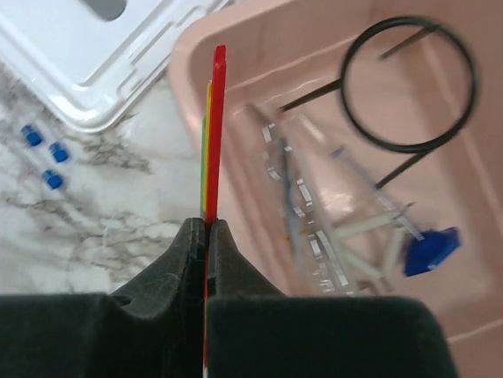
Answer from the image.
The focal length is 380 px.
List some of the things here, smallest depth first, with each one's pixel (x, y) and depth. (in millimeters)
- blue plastic part: [421, 256]; 307 mm
- white plastic stick: [375, 222]; 322 mm
- white plastic stick: [391, 255]; 327 mm
- white plastic stick: [356, 260]; 336 mm
- blue plastic part: [54, 180]; 356 mm
- blue plastic part: [60, 154]; 357 mm
- blue plastic part: [31, 134]; 358 mm

